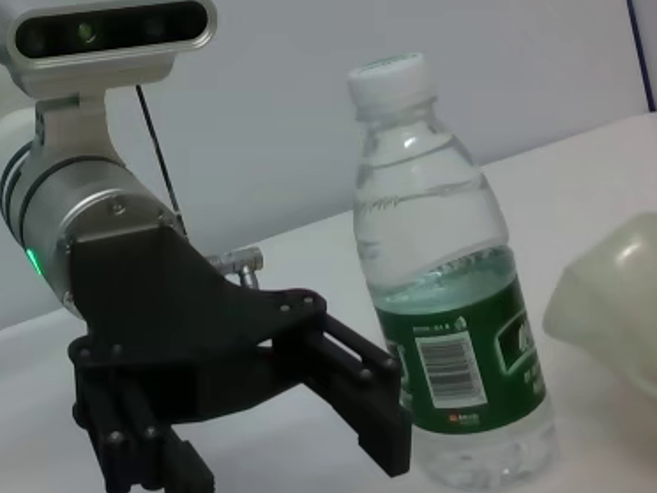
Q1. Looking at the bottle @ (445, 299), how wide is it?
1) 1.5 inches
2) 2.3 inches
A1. 2)

